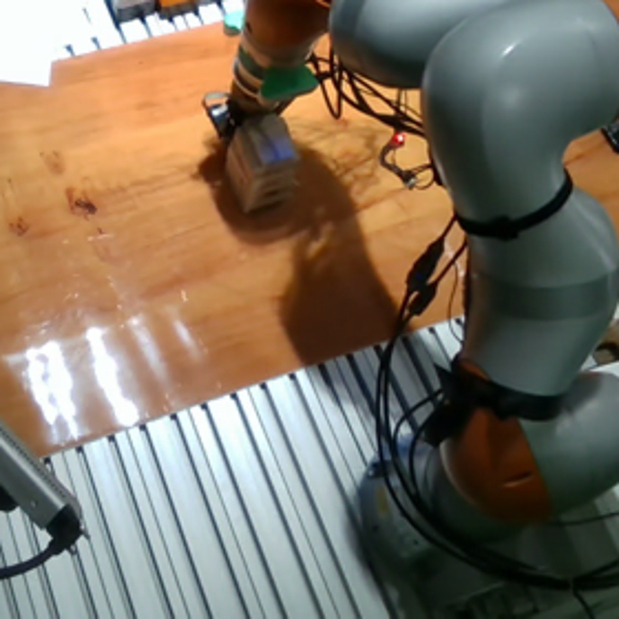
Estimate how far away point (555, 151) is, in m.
0.85
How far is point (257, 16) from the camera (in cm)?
120.8
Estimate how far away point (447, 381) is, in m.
1.00
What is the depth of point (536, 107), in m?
0.82
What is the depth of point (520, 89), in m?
0.82
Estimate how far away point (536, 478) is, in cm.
94.8
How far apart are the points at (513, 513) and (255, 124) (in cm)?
72.6
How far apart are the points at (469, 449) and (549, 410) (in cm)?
8.4
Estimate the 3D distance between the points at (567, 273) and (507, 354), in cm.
9.8
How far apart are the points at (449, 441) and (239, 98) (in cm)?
59.7
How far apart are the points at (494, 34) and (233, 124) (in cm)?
66.4
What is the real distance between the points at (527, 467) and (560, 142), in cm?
31.4
